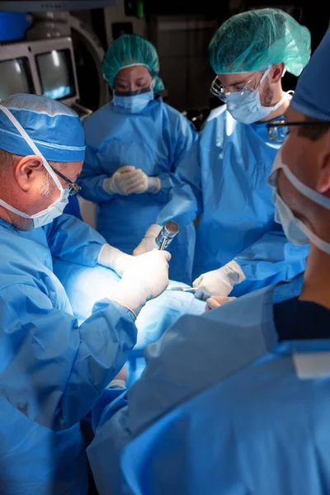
the green surgical cap near (260, 43) vs the blue face mask near (250, 105) bigger - The green surgical cap.
the green surgical cap near (260, 43) vs the sterile gown sleeve near (176, 379) farther - The green surgical cap.
width (the latex glove near (143, 280)) - 0.3 ft.
less depth (the medical monitor near (56, 74) vs the latex glove near (143, 280)) - The latex glove.
the eyeglasses near (223, 91) measured length - 0.5 ft.
